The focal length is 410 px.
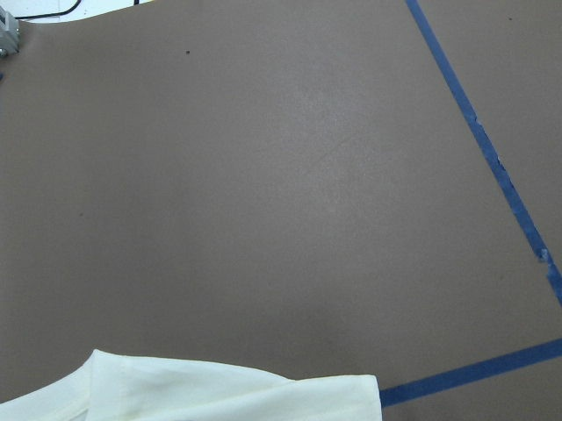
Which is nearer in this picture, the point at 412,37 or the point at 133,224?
the point at 133,224

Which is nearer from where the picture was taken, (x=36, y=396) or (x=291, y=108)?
(x=36, y=396)

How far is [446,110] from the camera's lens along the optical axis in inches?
13.17

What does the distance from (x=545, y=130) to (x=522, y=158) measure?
3.3 cm

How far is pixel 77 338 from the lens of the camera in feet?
0.948

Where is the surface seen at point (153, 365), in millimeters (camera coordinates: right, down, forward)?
(-88, 107, 277)

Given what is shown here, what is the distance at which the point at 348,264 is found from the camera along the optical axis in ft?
0.962

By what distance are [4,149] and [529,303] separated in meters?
0.434

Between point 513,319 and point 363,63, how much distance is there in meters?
0.236

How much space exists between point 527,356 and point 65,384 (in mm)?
308

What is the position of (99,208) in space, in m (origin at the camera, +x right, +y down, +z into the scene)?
(-0.146, -0.001, 0.326)

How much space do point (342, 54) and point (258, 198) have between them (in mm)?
157

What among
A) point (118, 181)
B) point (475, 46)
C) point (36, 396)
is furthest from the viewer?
point (475, 46)

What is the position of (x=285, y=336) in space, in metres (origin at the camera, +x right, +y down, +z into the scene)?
(0.003, 0.087, 0.278)

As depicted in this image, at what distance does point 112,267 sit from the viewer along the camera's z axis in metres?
0.306

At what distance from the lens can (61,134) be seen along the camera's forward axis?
35.6 centimetres

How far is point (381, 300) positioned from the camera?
282mm

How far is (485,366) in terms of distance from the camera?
10.27 inches

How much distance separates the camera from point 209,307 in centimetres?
29.0

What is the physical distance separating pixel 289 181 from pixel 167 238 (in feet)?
0.342

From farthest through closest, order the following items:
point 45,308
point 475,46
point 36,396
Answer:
point 475,46, point 45,308, point 36,396

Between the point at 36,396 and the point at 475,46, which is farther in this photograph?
the point at 475,46

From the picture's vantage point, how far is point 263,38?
0.379 m
